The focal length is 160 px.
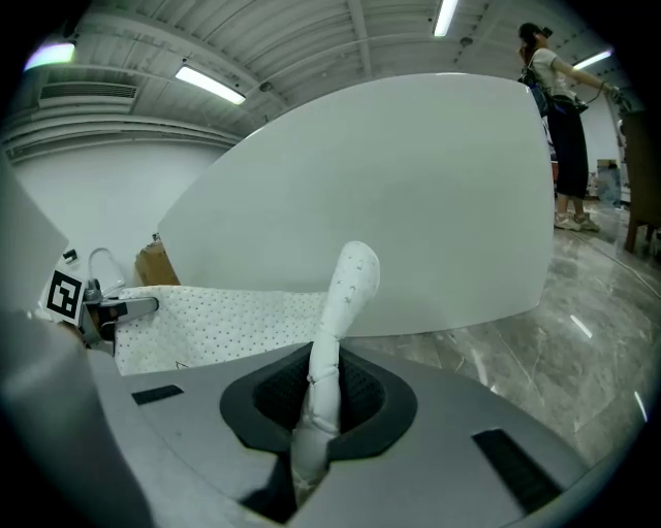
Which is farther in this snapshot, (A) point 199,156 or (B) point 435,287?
(A) point 199,156

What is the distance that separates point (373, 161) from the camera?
0.237m

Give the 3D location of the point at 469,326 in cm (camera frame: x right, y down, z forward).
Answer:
(35.6, 15.7, 30.5)

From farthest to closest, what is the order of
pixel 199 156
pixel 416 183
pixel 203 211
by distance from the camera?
pixel 199 156 → pixel 203 211 → pixel 416 183

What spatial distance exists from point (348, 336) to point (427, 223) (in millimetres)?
343

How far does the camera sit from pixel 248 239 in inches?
14.60

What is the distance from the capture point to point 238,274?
43.2 cm

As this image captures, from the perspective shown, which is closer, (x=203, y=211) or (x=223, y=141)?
(x=203, y=211)

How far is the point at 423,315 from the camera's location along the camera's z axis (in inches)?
12.89

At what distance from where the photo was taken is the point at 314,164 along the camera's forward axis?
0.865 feet

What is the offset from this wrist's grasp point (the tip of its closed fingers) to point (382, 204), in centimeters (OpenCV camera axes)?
(10.2, -16.1, 15.6)

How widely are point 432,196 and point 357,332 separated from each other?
35.9 cm

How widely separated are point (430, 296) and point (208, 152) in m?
3.990

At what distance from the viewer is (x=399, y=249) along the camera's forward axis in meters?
0.285

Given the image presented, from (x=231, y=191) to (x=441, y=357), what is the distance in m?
0.627

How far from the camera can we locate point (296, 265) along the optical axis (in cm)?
36.1

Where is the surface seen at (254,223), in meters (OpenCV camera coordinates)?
(-0.178, -0.100, 0.347)

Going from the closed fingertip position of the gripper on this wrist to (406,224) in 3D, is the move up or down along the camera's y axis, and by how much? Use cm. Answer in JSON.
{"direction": "up", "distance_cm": 12.7}

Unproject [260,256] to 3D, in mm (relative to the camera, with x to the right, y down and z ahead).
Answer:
(-174, -22, 380)

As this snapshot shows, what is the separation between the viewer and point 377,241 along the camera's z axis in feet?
0.957

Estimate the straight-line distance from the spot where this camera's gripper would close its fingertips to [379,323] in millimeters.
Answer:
308

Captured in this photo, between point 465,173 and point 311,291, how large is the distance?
1.319 feet

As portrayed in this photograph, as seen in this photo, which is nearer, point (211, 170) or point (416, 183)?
point (416, 183)

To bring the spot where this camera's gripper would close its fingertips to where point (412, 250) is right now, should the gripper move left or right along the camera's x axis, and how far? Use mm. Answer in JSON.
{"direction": "right", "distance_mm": 166}

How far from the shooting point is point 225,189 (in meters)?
0.331

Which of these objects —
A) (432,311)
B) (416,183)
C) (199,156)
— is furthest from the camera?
(199,156)

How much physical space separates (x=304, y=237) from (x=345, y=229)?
0.091 meters
